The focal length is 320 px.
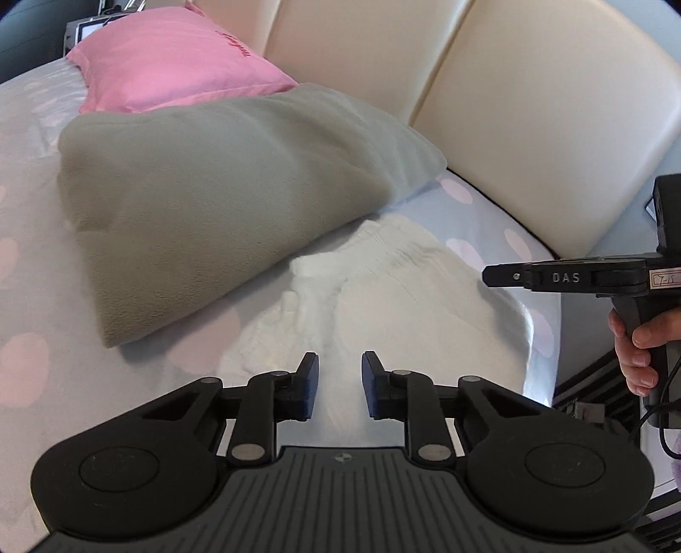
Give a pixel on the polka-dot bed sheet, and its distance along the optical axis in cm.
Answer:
[480,221], 44.4 cm

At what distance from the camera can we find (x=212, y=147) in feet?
0.72

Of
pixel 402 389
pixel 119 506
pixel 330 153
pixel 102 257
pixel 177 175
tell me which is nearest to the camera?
pixel 119 506

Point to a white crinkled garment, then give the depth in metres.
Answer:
(382,289), 0.256 metres

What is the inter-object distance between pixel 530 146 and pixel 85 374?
69.9 centimetres

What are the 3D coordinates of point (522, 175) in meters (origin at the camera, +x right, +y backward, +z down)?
(0.349, -0.519, -0.213)

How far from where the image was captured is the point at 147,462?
0.05 metres

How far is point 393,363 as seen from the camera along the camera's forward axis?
0.22m

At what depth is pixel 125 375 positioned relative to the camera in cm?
16.5

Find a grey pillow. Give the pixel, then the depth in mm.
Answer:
[221,191], 201 mm

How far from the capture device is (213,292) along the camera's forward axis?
0.606ft

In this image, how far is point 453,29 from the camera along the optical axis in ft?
1.40

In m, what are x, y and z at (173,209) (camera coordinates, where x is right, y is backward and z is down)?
(-0.111, -0.182, -0.049)

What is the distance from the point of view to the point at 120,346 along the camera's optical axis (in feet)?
0.58

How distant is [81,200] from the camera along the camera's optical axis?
0.562 ft

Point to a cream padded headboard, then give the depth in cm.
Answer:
(532, 106), 43.9 cm

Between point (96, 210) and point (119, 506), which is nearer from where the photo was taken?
point (119, 506)

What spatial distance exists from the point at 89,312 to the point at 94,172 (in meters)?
0.11

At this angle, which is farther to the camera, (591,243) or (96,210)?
(591,243)

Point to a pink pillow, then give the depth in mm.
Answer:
(170, 64), 373 mm

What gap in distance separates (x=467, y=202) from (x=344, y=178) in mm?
278

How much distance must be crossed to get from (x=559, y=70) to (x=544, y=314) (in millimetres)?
444
